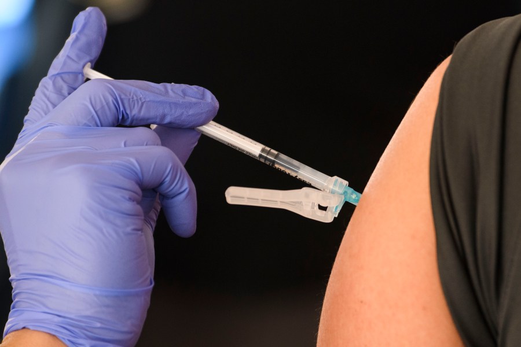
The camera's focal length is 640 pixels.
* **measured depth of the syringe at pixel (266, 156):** 28.2 cm
